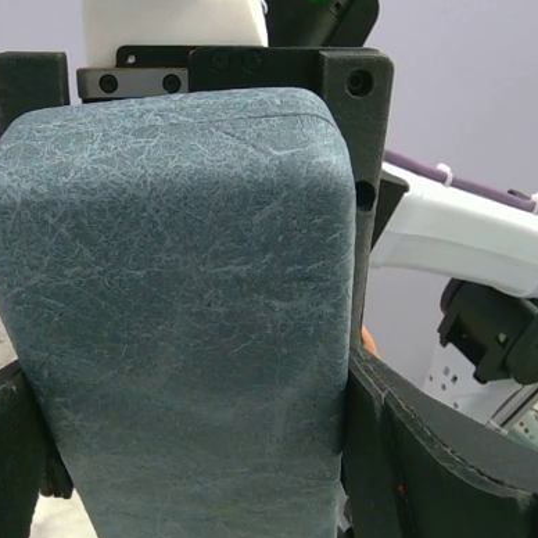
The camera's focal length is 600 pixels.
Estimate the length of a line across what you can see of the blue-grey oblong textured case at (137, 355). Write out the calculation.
Actual size ≈ 6.4 cm
Edges: (22, 363), (348, 342)
Apparent size = √((348 - 22)² + (363 - 342)²) = 327 px
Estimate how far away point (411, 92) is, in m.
0.75
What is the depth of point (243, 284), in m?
0.11
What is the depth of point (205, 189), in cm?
9.6
